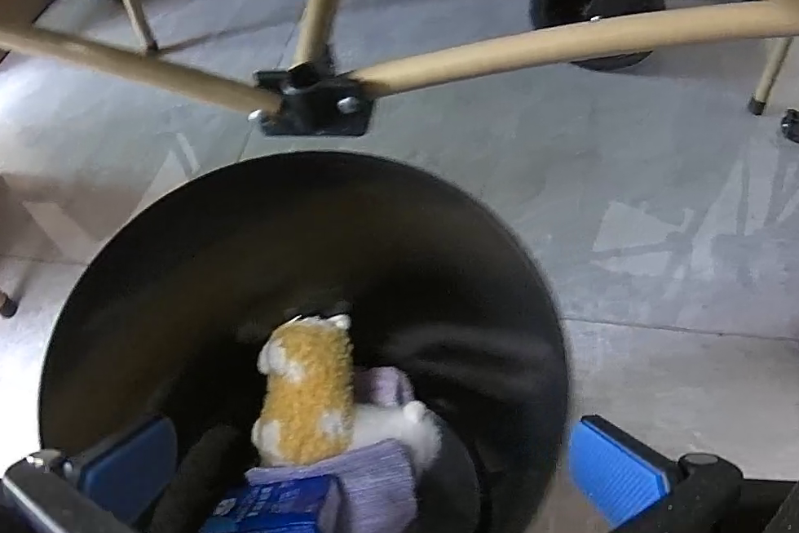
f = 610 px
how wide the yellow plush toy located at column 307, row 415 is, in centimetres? My estimate is 5.4cm.
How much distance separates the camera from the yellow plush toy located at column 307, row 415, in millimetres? Around 356mm.
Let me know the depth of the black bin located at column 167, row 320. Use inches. Maybe 12.5in.
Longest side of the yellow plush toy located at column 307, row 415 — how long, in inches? I'd guess 3.7in.
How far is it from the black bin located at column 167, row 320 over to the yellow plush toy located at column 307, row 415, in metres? Approximately 0.102m.
